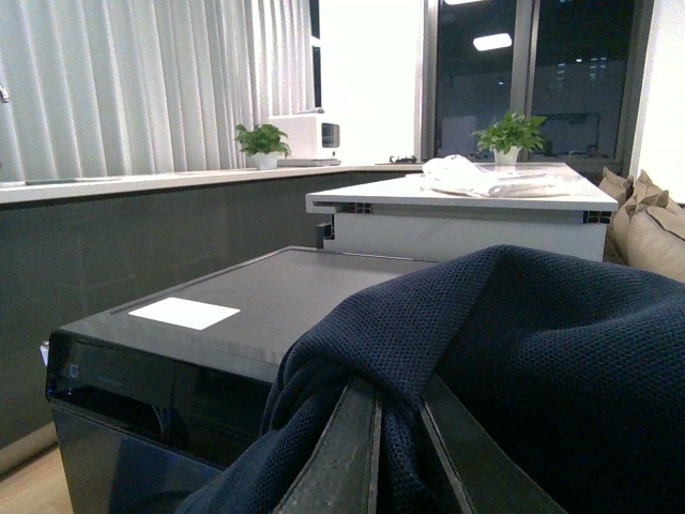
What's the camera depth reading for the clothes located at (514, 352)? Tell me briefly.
The depth of the clothes located at (514, 352) is 8.9 centimeters.

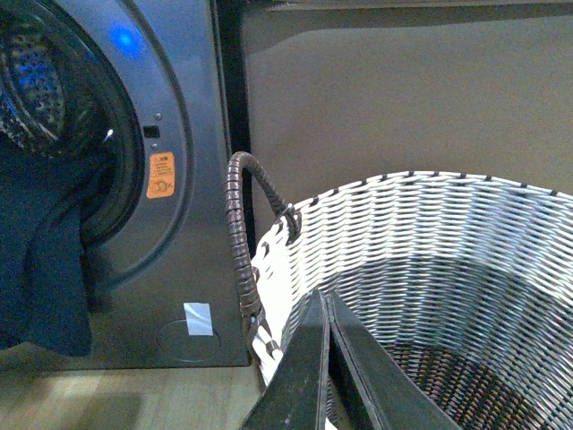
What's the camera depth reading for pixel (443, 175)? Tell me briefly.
The depth of pixel (443, 175) is 45.6 centimeters.

